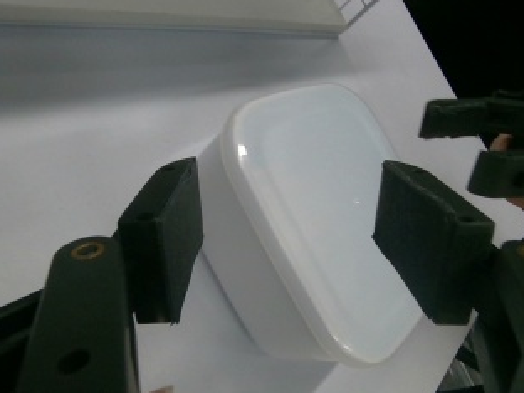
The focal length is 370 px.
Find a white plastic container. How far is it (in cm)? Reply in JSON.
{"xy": [323, 301], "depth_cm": 14.1}
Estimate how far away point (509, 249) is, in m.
0.071
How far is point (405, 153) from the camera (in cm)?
36.2
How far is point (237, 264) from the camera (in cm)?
16.8
